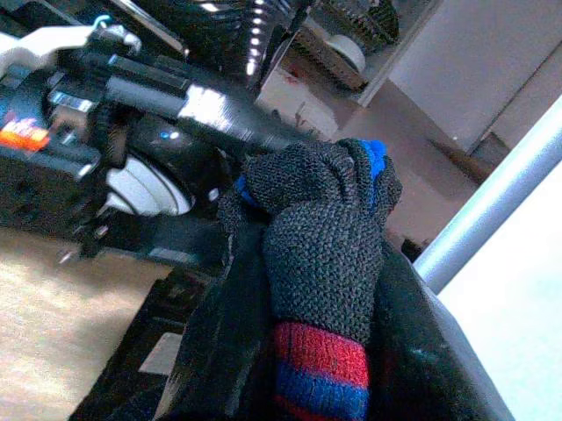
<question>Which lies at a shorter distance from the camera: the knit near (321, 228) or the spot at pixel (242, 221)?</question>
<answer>Closer: the knit near (321, 228)</answer>
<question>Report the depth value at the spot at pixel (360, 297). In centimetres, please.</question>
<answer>Maybe 6.1 centimetres.</answer>
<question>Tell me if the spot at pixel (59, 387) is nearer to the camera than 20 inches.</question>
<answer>yes</answer>
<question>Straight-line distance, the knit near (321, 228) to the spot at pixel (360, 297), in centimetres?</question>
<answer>approx 1.4 centimetres</answer>
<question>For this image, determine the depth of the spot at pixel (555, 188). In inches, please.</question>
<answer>Its depth is about 9.9 inches.</answer>
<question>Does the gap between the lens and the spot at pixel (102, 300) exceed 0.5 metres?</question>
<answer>no</answer>
